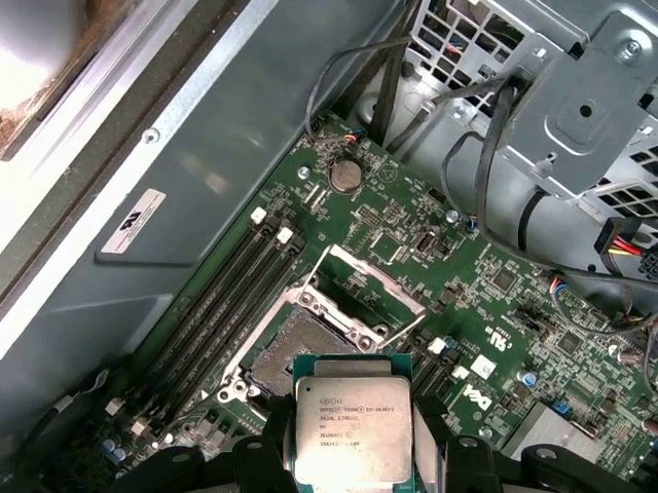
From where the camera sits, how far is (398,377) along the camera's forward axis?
147mm

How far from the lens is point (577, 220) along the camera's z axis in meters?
0.28

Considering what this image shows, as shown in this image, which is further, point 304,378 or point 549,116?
point 549,116

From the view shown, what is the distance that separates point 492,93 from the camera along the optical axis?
0.25m

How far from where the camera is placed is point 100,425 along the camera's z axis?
0.26 m

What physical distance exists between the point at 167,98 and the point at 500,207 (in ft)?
0.74

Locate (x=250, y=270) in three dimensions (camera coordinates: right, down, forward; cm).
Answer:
(-5.1, 1.2, 26.4)

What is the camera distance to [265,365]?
259 millimetres

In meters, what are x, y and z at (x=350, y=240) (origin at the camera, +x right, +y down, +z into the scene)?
(0.014, -0.007, 0.265)

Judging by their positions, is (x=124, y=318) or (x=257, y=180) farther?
(x=257, y=180)

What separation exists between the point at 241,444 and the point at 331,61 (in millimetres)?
199

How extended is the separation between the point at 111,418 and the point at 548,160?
295 mm

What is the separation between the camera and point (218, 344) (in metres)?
0.26

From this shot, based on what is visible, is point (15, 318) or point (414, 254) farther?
point (414, 254)

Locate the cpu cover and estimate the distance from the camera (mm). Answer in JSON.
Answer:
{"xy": [375, 280], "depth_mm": 264}

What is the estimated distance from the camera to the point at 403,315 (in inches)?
10.35

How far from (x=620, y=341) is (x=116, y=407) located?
321 millimetres

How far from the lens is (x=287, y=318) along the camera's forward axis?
0.26 m
